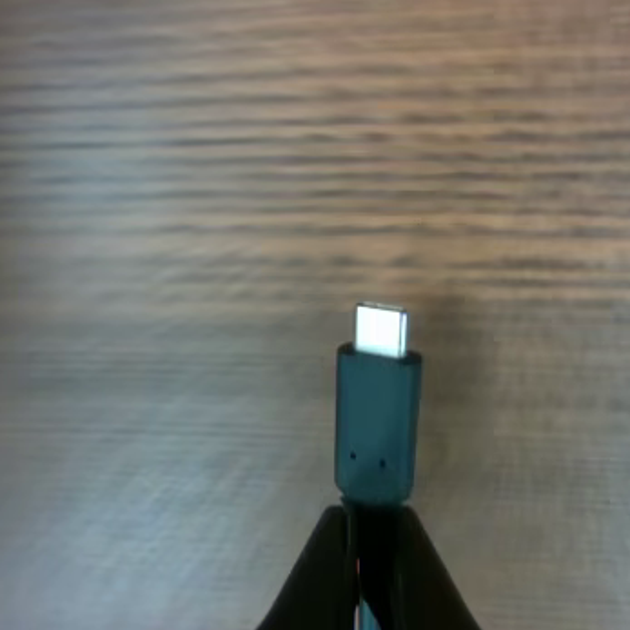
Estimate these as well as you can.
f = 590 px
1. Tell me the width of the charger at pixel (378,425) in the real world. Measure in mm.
approximately 13 millimeters
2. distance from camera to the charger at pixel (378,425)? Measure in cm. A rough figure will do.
approximately 9 centimeters
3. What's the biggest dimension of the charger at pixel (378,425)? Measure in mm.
approximately 32 millimeters
